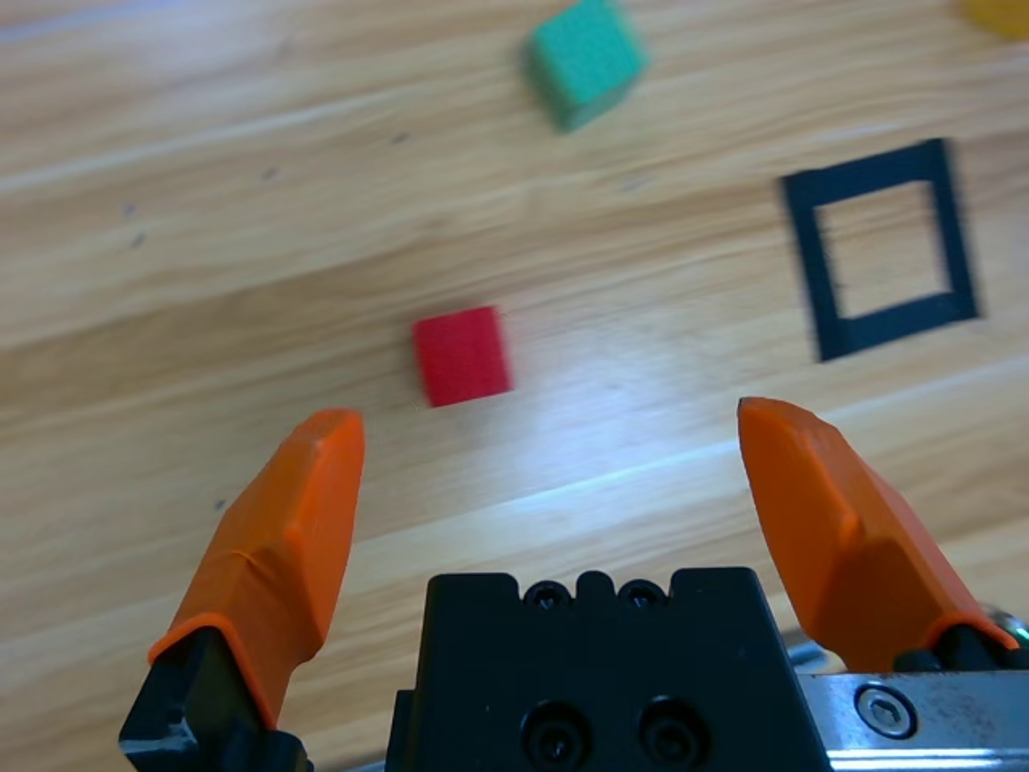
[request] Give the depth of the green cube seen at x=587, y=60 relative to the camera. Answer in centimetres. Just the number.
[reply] 28.3
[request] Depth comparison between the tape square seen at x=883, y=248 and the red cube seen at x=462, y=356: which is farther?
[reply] tape square
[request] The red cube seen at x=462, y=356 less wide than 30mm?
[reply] no
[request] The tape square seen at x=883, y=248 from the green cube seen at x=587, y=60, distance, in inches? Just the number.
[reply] 7.6
